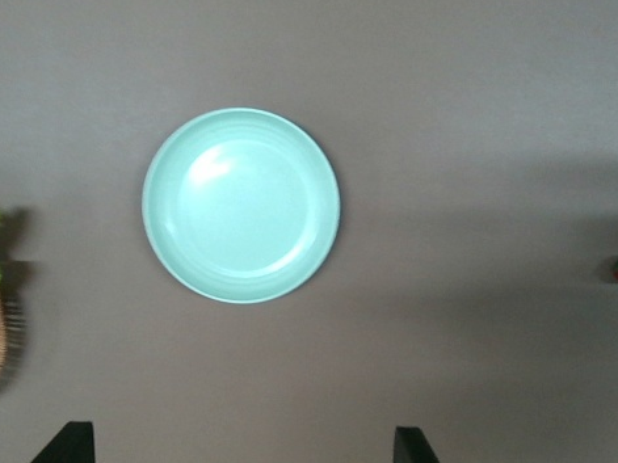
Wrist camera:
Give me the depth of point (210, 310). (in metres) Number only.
0.553

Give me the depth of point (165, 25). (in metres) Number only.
0.515

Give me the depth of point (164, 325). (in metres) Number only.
0.553

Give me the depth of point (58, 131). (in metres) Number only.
0.523

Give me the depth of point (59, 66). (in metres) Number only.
0.515

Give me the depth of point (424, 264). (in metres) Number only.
0.555

